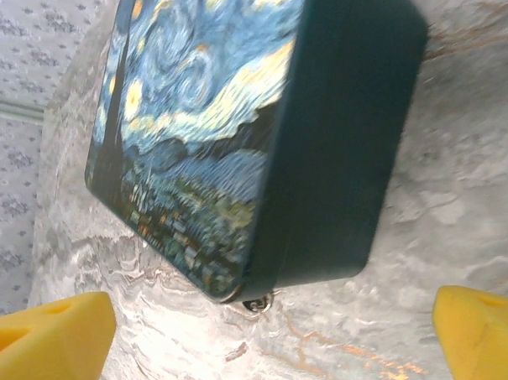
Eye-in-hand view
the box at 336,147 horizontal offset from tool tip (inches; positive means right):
+0.8
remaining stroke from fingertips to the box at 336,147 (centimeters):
3.6
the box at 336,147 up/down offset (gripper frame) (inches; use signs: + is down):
-1.4
